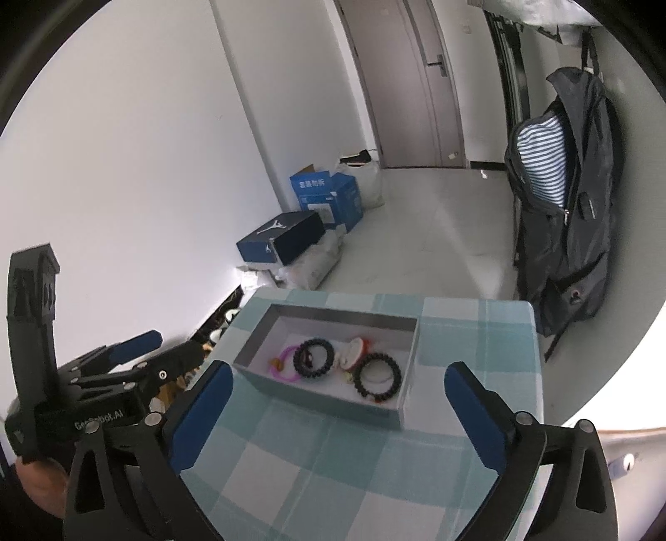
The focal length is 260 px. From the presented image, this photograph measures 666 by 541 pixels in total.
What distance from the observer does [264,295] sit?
43.2 cm

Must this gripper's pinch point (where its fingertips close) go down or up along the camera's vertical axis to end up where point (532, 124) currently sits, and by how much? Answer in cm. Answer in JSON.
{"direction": "up", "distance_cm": 26.1}

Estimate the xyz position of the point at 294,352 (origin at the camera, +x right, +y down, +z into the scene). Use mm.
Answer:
(-59, 81, 317)

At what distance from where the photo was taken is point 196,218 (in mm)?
917

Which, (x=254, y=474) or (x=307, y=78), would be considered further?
(x=307, y=78)

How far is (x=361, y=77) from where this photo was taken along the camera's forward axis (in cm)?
171.6

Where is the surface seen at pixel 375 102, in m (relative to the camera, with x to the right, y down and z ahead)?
(0.320, -1.692, 1.881)

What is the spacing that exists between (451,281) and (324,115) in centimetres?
146.1

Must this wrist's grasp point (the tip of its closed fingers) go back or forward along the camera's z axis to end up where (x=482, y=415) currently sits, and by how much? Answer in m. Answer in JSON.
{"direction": "back", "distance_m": 0.061}

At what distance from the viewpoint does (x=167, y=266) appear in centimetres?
84.0

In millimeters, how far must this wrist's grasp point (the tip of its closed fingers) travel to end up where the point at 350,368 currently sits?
148

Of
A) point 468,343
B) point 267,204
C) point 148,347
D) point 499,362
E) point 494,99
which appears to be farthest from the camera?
point 494,99

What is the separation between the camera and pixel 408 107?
1.797m

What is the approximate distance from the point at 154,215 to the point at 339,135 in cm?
150.8

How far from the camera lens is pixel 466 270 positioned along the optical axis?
970 mm

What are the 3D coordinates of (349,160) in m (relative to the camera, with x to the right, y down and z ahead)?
(0.057, -0.782, 1.424)

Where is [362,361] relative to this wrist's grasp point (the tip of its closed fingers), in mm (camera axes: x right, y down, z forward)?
(22, 40, 133)

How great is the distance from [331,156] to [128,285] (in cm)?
153.6

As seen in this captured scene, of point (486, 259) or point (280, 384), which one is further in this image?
point (486, 259)

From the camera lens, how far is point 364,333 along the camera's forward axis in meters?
0.284

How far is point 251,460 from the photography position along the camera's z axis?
220 mm

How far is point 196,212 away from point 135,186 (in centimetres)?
30.5

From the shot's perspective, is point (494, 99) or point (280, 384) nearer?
point (280, 384)

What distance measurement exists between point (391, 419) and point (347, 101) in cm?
231.9

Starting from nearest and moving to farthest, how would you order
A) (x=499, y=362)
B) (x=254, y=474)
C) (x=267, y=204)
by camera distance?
(x=254, y=474), (x=499, y=362), (x=267, y=204)

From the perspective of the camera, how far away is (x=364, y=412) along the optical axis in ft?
0.663

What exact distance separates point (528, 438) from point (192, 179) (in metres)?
1.157
